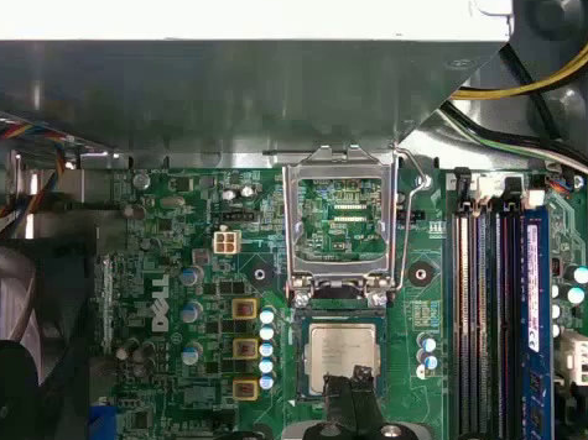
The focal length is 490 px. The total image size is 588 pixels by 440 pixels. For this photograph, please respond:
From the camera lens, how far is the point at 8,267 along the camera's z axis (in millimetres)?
148

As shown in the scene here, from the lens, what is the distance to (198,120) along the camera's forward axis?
0.537 feet

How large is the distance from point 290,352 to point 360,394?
81mm

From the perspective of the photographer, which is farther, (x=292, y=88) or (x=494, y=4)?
(x=292, y=88)

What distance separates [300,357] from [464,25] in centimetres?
17.4

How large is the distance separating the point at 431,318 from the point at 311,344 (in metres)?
0.057

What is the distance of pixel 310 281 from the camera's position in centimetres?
22.7

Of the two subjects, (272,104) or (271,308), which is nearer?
(272,104)

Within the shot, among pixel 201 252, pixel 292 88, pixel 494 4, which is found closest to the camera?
pixel 494 4

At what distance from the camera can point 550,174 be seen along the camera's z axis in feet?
0.728

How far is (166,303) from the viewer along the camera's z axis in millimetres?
233

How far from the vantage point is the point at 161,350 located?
0.233 metres

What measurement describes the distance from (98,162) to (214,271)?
0.258 feet

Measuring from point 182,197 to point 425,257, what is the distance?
0.117 m

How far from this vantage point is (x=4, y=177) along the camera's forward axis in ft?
0.577

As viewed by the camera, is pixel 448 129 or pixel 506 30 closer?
pixel 506 30

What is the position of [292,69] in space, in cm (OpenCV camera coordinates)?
(0.0, -3.3, 10.8)

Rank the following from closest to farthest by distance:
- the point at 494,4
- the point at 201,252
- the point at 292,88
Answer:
the point at 494,4, the point at 292,88, the point at 201,252

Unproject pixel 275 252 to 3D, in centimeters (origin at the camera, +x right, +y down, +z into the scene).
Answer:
(-0.8, 1.5, 23.1)

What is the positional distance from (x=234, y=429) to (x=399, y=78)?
0.602ft

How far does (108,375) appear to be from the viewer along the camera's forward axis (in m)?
0.227

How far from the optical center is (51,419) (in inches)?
6.82

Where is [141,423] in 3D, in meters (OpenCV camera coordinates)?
(-0.070, 0.094, 0.232)
